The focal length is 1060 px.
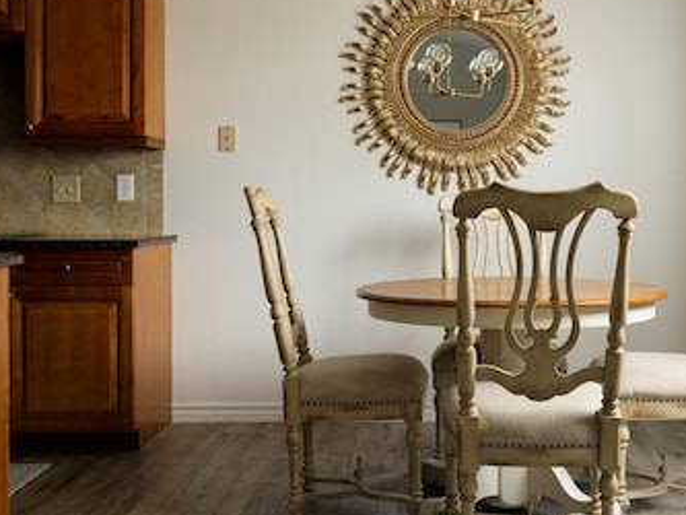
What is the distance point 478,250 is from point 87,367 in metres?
1.71

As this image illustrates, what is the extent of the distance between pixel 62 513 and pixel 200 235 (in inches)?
65.8

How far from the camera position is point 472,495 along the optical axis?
2.68 meters

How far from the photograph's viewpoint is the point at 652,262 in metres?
4.80

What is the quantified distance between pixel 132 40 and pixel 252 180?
81 cm

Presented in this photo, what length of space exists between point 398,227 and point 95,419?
153 centimetres

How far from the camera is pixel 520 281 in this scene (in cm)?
264

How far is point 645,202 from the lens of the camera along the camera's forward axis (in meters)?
4.78

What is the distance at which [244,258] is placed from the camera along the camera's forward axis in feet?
16.0

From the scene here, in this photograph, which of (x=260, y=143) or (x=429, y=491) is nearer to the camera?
(x=429, y=491)

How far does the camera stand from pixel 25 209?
4946 mm

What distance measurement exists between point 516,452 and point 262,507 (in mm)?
1150

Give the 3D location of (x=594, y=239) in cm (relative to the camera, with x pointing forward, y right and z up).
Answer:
(480, 116, 8)

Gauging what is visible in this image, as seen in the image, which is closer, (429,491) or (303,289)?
(429,491)

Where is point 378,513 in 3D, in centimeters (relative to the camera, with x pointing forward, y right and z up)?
(343, 11, -82)

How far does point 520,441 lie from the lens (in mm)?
2662

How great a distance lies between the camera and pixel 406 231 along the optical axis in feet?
15.8

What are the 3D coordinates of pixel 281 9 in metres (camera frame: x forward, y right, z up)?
(4.83, -0.28, 1.13)

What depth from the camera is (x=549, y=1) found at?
475 centimetres

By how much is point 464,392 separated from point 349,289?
7.27 feet

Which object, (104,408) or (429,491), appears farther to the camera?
(104,408)
